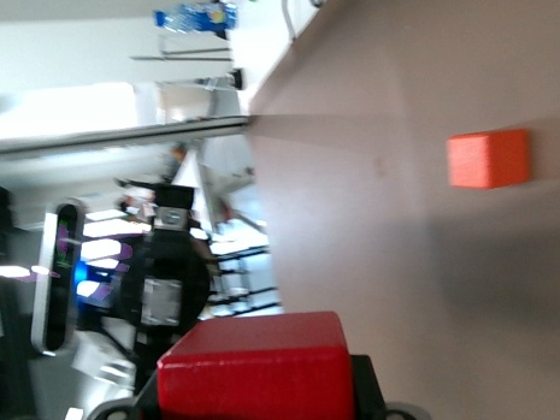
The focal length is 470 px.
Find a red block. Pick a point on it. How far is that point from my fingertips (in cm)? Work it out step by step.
Where the fingertips would meet: pixel (273, 378), depth ~ 16.4 cm
Red block: pixel (257, 402), depth ~ 12.3 cm
Forward = object depth - fingertip depth = 12.3 - 16.4 = -4.1 cm
Right of the fingertips ~ -0.2 cm
Down from the fingertips ~ -0.9 cm
Distance = sqrt(forward**2 + right**2 + down**2) = sqrt((-4.1)**2 + (-0.2)**2 + (-0.9)**2) = 4.2 cm
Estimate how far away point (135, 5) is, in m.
2.517
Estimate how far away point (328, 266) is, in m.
0.899
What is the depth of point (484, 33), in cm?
44.6
